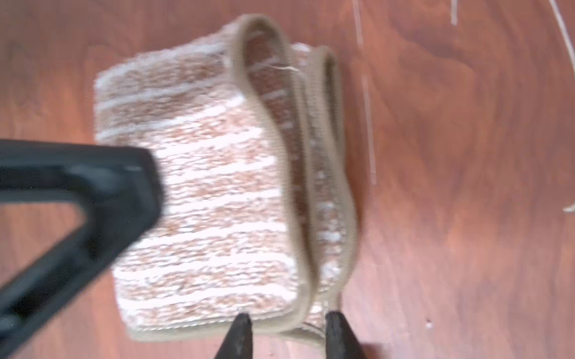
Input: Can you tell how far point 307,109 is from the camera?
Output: The depth is 0.138m.
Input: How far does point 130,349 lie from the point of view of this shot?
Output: It's roughly 0.225m from the lens.
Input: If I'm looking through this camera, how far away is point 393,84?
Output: It's roughly 0.144m from the lens.
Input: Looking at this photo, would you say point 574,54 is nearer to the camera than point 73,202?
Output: no
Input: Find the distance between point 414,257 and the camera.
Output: That's 0.151m.
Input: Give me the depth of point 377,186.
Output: Around 0.153m.
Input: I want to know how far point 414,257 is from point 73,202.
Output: Looks like 0.132m.
